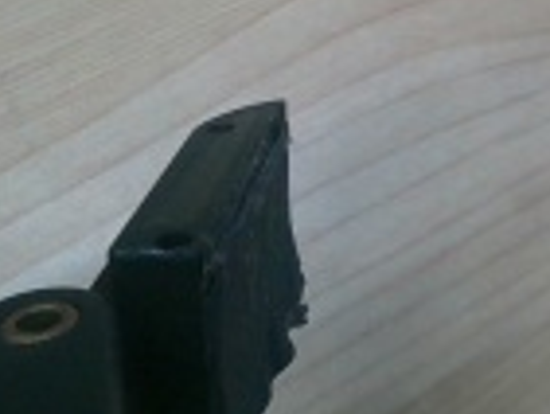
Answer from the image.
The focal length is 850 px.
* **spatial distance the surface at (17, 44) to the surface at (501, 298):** 118 millimeters
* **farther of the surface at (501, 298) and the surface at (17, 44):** The surface at (17, 44)
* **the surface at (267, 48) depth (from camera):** 183 millimeters
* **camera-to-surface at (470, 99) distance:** 170 millimeters
